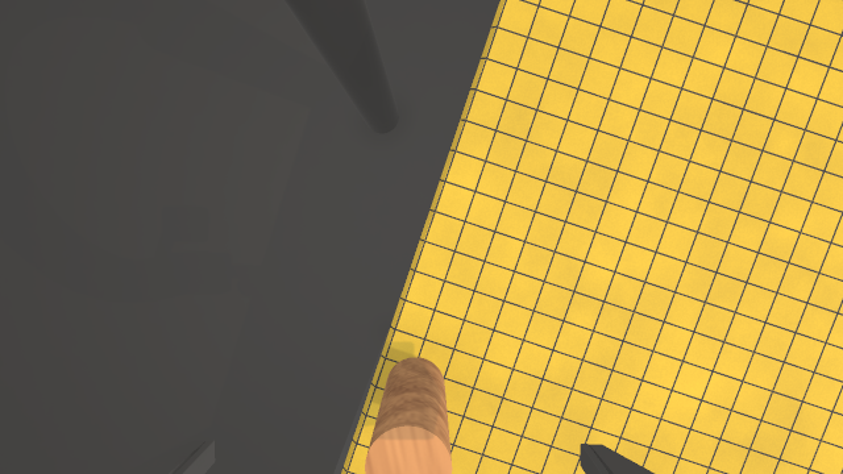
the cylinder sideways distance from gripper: right 0.2 cm
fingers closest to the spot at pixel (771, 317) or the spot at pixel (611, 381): the spot at pixel (611, 381)
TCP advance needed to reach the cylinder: 3.7 cm
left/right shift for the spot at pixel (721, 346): right 14.6 cm
